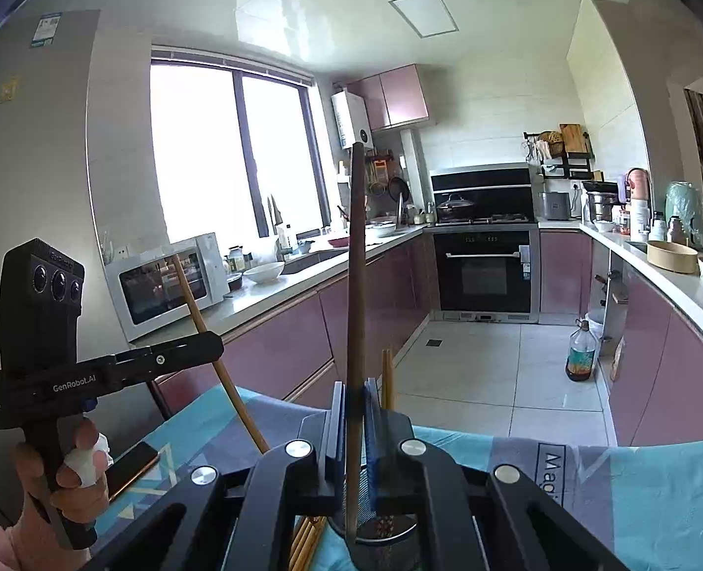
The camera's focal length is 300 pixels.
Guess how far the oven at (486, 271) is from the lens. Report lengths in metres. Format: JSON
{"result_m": 2.14}
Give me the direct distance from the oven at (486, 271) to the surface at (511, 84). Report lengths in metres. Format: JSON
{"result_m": 1.73}
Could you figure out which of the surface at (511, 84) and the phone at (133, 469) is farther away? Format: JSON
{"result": "surface at (511, 84)"}
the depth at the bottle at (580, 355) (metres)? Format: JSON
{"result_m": 1.26}
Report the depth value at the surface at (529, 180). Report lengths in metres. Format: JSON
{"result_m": 2.10}
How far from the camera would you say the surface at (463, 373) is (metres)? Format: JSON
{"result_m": 1.68}
